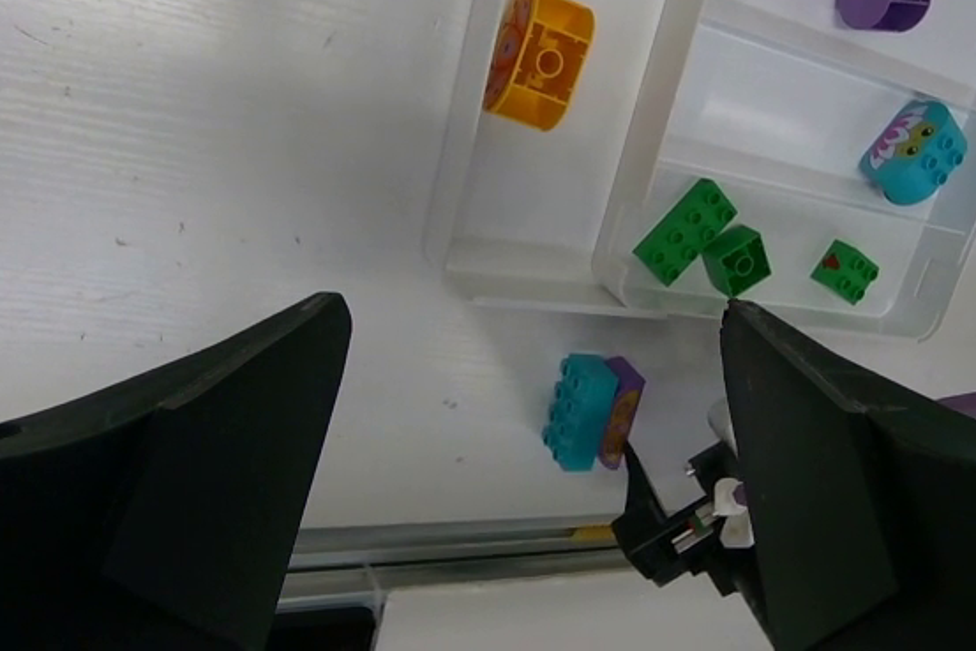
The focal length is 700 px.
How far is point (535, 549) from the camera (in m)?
0.469
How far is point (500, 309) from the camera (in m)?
0.398
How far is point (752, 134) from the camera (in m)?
0.421
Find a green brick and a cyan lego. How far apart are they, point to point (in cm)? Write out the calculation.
Green brick: at (692, 223), depth ≈ 41.1 cm
Cyan lego: at (916, 152), depth ≈ 43.0 cm
Difference in the image plane ≈ 15.1 cm
Depth difference = 43.0 − 41.1 = 1.9 cm
Total distance = √(difference in the image plane² + depth difference²) = √(15.1² + 1.9²) = 15.2 cm
